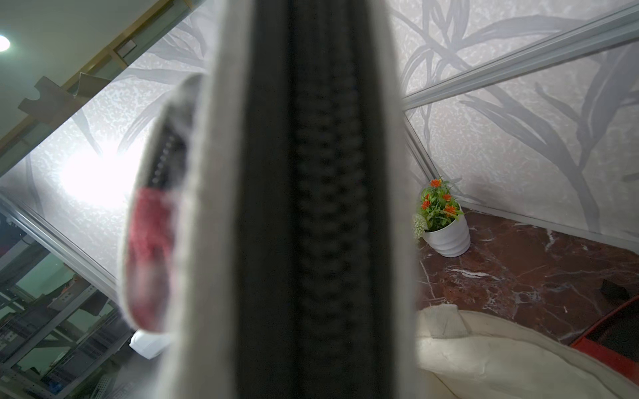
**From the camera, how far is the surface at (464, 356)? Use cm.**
24.3 centimetres

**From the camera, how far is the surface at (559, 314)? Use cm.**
41.0 centimetres

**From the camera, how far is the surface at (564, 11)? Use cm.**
31.5 centimetres

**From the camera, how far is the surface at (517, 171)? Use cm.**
54.5 centimetres

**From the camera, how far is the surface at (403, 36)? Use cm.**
55.5 centimetres

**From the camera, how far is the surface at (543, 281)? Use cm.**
46.2 centimetres

